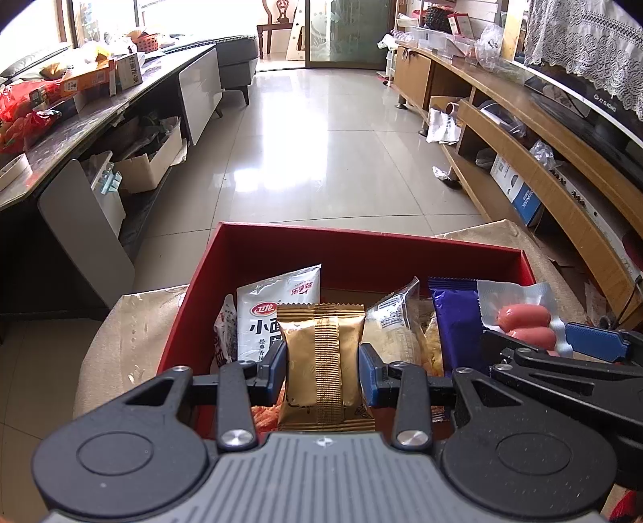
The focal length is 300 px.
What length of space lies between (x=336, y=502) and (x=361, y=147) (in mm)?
1107

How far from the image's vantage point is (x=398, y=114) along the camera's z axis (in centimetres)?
127.9

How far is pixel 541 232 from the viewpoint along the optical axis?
1.834 feet

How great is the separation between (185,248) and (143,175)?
0.696 ft

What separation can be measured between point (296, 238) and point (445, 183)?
0.804m

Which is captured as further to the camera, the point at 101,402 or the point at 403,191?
the point at 403,191

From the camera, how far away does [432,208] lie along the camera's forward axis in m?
0.791

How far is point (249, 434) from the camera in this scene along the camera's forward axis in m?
0.062

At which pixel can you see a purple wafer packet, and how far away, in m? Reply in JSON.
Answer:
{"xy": [456, 318], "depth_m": 0.190}

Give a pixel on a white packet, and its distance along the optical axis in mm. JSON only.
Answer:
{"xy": [260, 332], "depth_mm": 197}

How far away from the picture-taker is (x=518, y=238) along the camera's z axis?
1.072 ft

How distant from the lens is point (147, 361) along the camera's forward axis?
22.8cm

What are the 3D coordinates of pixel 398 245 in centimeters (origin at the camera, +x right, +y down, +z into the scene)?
(5.9, -2.8, 23.9)

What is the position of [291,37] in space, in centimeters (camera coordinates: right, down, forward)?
(-29.9, -217.2, 202.6)

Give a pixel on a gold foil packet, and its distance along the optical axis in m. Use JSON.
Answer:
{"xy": [324, 362], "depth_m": 0.141}

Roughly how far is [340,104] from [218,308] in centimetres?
142.2

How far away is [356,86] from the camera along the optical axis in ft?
5.203

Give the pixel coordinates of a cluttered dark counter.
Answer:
[60,121]

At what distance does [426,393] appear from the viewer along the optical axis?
8.1 centimetres

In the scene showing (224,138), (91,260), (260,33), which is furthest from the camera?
(260,33)

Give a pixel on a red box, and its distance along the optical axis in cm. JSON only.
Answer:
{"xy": [362, 252], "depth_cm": 24.8}

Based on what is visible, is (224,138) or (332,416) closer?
(332,416)
